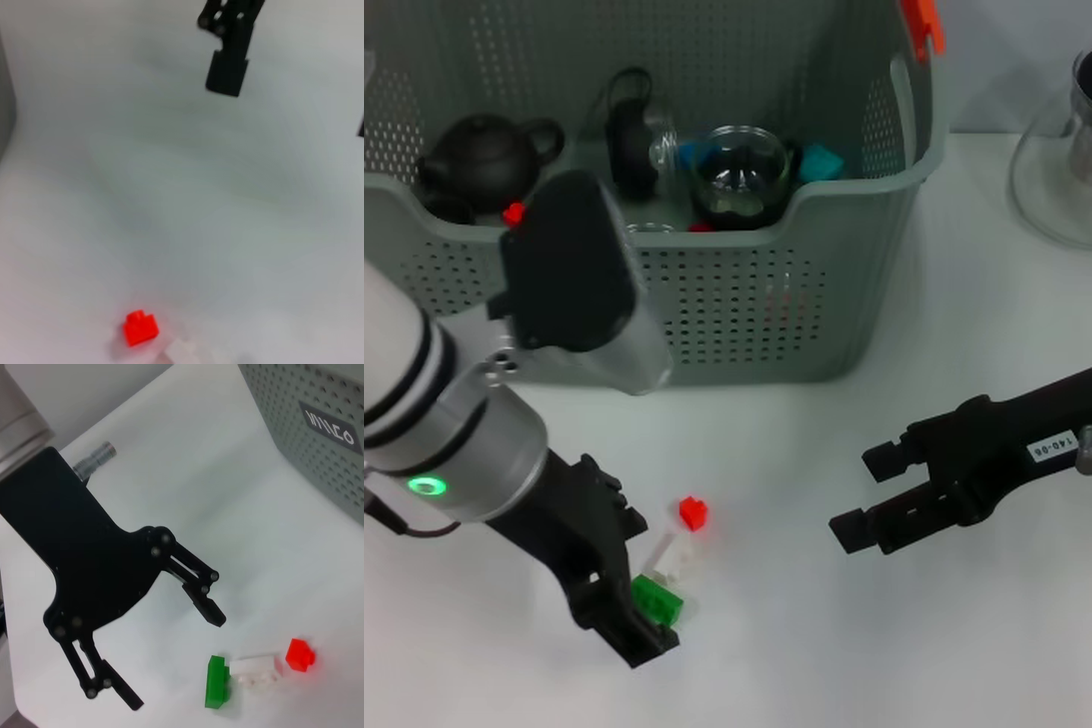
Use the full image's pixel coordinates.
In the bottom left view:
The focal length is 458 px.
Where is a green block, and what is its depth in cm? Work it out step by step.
Position in the image: (217, 681)
Edge pixels: (216, 708), (219, 655)
Span in pixels = √((219 - 216)² + (708 - 655)²) = 53 px
Real span ≈ 3.4 cm
Distance = focal length × real span / span in pixels = 458 × 3.4 / 53 = 29.4 cm
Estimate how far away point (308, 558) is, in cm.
34.8
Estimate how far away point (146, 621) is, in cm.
39.1
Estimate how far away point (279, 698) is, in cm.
29.5
